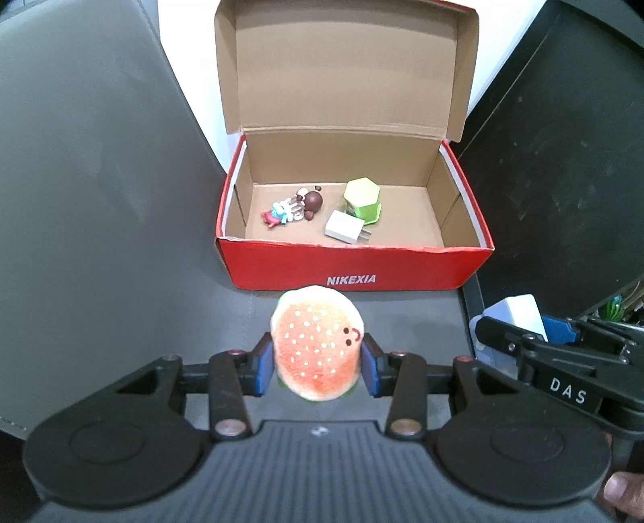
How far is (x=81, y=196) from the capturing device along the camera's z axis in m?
0.17

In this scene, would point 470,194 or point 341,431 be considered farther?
point 470,194

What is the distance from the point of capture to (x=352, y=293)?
398 millimetres

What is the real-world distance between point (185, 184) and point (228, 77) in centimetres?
16.2

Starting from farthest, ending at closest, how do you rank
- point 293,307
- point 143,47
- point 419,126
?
point 419,126 → point 143,47 → point 293,307

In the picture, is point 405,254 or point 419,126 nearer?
point 405,254

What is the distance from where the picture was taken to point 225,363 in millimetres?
94

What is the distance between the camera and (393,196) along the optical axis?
0.49 meters

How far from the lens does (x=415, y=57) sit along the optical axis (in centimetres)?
33.1

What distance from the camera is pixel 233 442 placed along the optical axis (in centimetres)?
5.6

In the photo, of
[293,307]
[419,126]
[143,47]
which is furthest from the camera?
[419,126]

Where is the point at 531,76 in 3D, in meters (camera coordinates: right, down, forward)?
(0.312, -0.293, 0.296)

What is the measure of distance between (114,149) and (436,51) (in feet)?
1.39

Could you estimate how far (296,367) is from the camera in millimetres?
125

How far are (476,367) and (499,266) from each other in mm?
361

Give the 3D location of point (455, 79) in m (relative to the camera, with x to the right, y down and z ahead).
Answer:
(0.194, -0.282, 0.346)

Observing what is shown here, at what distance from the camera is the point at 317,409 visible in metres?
0.33

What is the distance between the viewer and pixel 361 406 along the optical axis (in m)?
0.33

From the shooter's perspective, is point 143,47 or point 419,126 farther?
point 419,126

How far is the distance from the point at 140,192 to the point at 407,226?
0.38 meters

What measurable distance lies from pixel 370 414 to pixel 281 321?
26.1 centimetres

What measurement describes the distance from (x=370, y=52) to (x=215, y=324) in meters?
0.42

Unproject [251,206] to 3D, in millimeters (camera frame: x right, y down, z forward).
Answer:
(-119, -100, 465)
